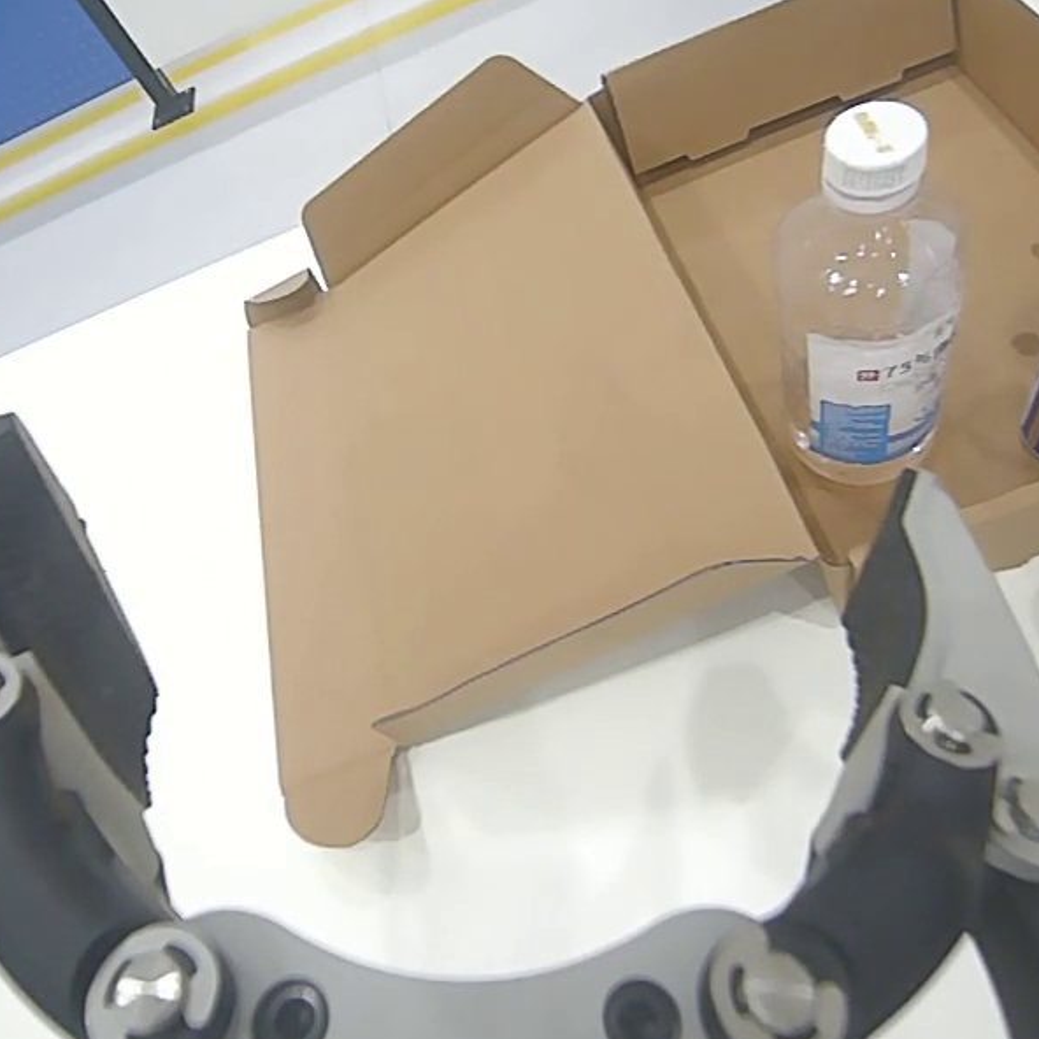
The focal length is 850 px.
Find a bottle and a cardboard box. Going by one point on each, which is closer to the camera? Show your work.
Bottle: at (869, 253), depth ≈ 27.8 cm
Cardboard box: at (525, 446), depth ≈ 41.0 cm
Depths: 27.8 < 41.0
Closer to the camera: bottle
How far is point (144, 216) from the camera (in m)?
2.15
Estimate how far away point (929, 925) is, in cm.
6.8
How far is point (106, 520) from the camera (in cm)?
53.6
